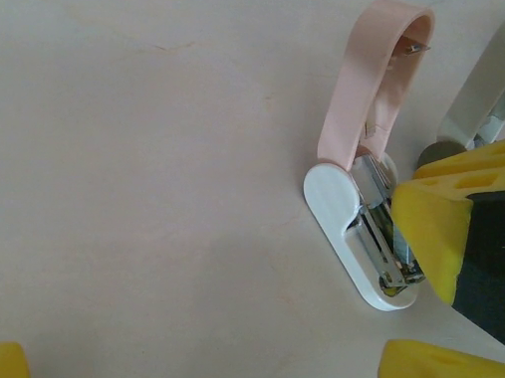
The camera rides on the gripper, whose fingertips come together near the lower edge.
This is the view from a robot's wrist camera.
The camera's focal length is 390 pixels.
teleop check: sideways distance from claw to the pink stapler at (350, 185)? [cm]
right 5.4

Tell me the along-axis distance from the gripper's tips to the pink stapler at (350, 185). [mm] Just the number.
65

